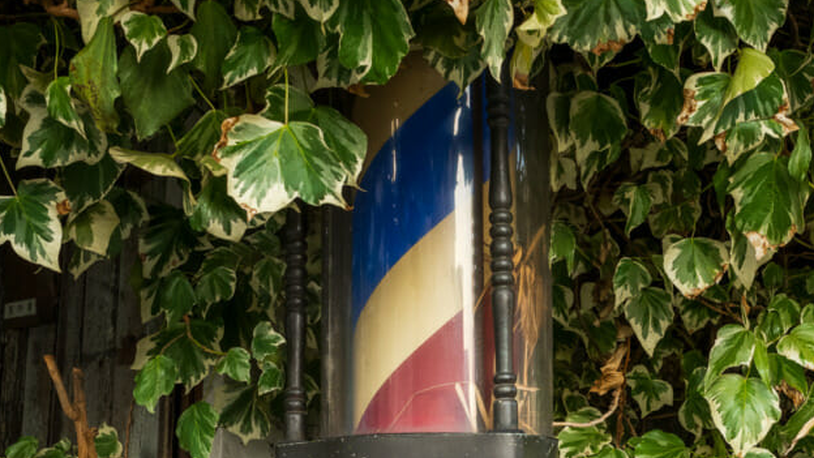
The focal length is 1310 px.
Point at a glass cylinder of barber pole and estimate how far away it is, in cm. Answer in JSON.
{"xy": [435, 265], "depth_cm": 175.9}
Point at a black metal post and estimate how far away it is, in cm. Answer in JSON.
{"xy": [502, 257], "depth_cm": 169.7}
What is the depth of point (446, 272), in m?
1.757
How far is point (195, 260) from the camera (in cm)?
211.4
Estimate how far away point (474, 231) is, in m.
1.774
